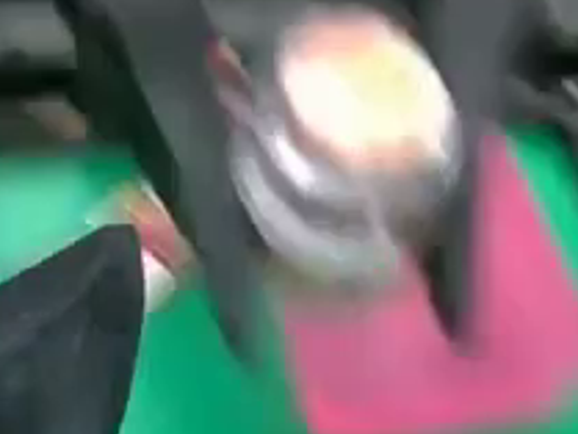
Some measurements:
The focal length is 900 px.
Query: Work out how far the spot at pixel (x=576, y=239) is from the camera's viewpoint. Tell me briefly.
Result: It's roughly 69.2 cm from the lens.
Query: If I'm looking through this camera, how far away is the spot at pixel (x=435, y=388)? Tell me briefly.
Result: It's roughly 59.9 cm from the lens.
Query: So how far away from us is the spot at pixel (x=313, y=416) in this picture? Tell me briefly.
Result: The depth is 58.3 cm.
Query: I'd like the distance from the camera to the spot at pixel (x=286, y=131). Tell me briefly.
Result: 17.8 cm.
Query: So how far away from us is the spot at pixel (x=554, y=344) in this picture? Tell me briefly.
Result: The spot at pixel (x=554, y=344) sits about 61.7 cm away.
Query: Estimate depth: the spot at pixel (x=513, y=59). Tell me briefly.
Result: Depth: 21.5 cm.
